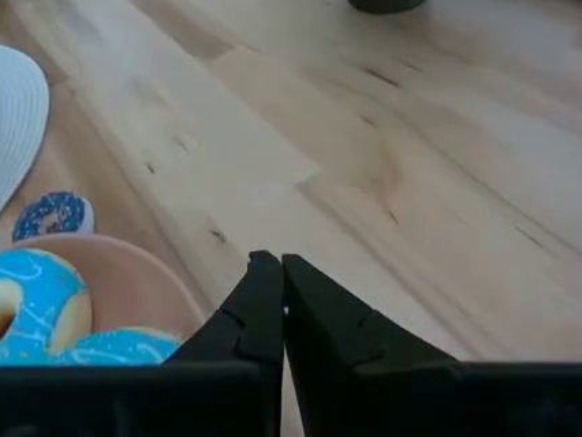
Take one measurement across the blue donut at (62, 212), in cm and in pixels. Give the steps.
Physical size ≈ 4.6 cm
Opposite edges: (18, 218), (92, 210)
Size in the image = √((92 − 18)² + (218 − 210)²) = 74 px
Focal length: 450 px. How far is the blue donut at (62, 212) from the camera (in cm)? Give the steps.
Depth = focal length × physical size / size in the image = 450 × 4.6 / 74 = 28.0 cm
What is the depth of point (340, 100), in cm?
29.0
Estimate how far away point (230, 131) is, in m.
0.295
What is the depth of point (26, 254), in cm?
21.9
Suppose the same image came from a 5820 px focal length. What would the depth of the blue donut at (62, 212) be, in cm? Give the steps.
Depth = focal length × physical size / size in the image = 5820 × 4.6 / 74 = 361.8 cm
